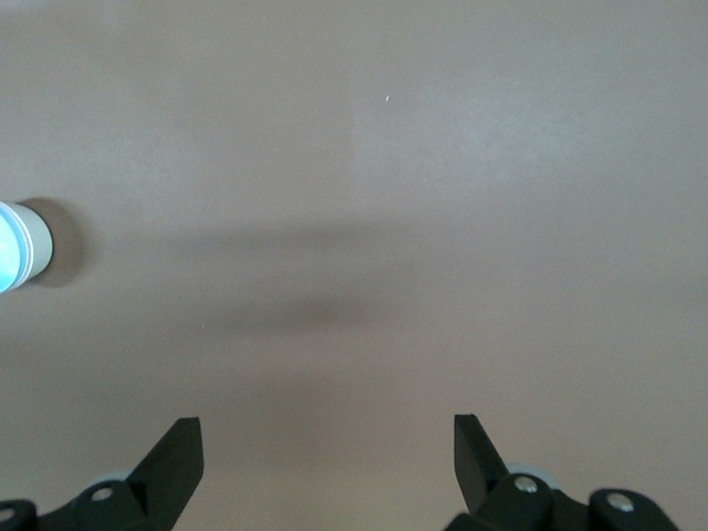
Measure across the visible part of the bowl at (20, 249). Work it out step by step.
Real size ≈ 9.5 cm
Edges: (27, 207), (27, 281)
Apparent size = 281 - 207 = 74 px
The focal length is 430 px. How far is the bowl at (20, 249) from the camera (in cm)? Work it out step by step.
Depth = focal length × real size / apparent size = 430 × 9.5 / 74 = 55.2 cm
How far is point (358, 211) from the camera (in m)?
0.513
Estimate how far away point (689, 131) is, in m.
0.450
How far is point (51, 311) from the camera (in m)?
0.599
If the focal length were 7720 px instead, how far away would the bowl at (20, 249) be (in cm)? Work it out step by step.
Depth = focal length × real size / apparent size = 7720 × 9.5 / 74 = 991.1 cm
